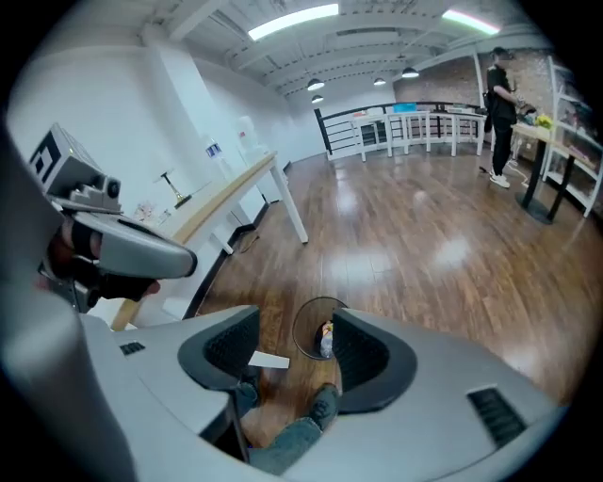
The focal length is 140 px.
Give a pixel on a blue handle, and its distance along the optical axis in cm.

There isn't a blue handle in this view.

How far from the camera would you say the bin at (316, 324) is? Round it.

72 centimetres

